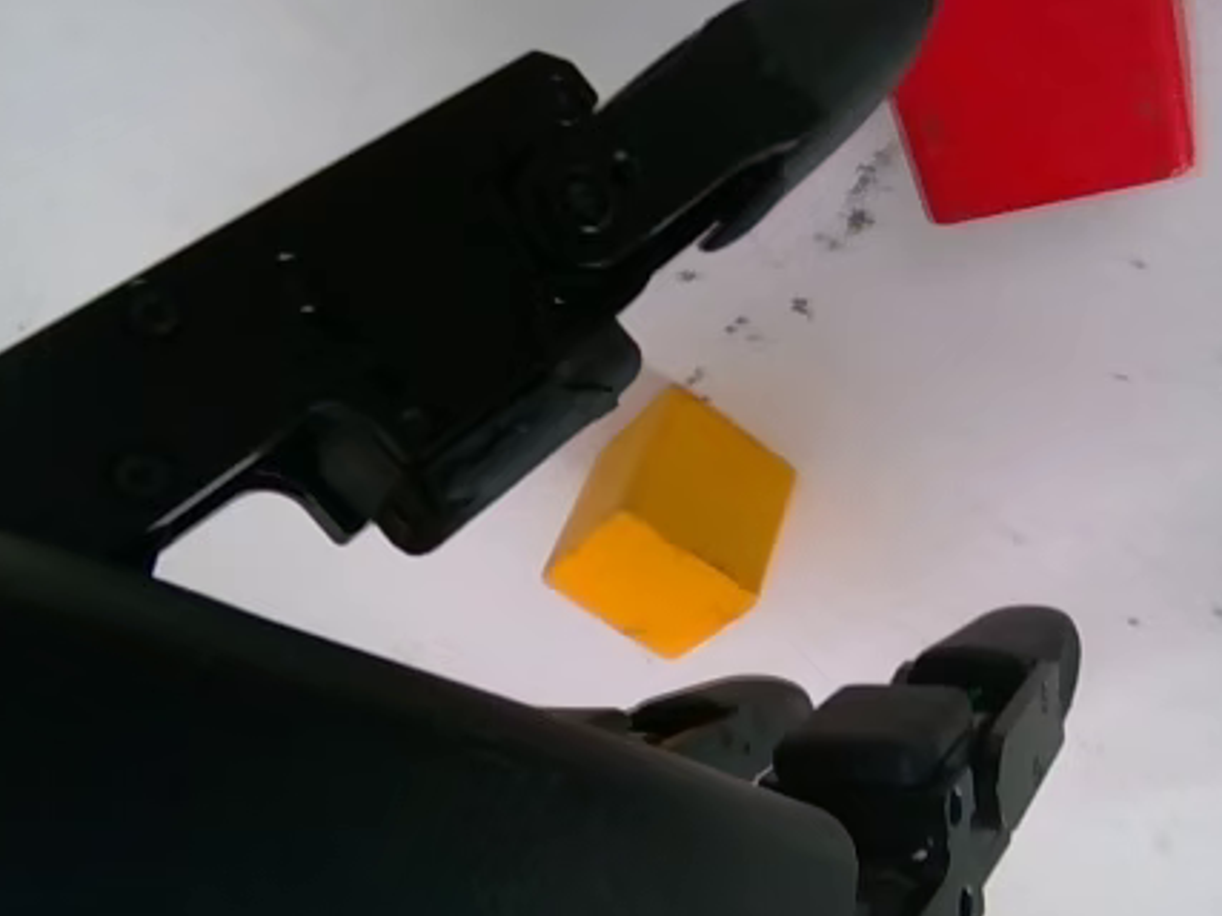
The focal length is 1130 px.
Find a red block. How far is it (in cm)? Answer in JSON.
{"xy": [1045, 87], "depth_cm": 18.4}
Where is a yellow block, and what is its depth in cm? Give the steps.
Pixel: (665, 545)
Edges: (613, 623), (742, 431)
Apparent size = sqrt((742 - 613)**2 + (623 - 431)**2) = 231 px
Physical size ~ 6.6 cm
Distance = focal length * physical size / apparent size = 1130 * 6.6 / 231 = 32.3 cm
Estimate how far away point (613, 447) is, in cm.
33.2
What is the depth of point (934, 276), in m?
0.27
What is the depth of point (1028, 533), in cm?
32.3
